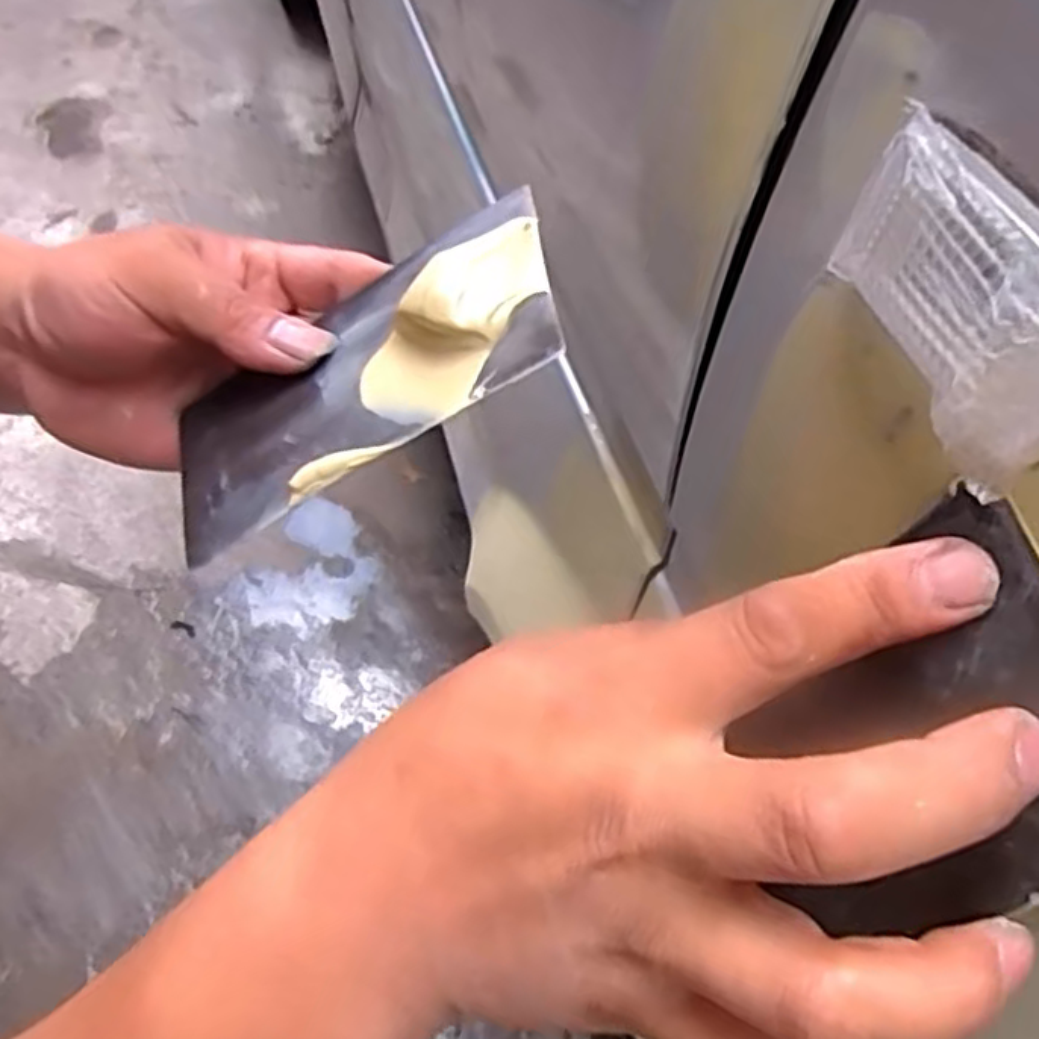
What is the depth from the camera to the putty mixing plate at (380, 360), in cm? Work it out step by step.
Edges: (180, 482), (547, 268)
Physical size across the line of sight ≈ 12.7 cm
Apparent size = √((547 − 180)² + (482 − 268)²) = 425 px
Focal length ≈ 930 px
Depth = focal length × physical size ÷ apparent size = 930 × 12.7 ÷ 425 = 27.8 cm
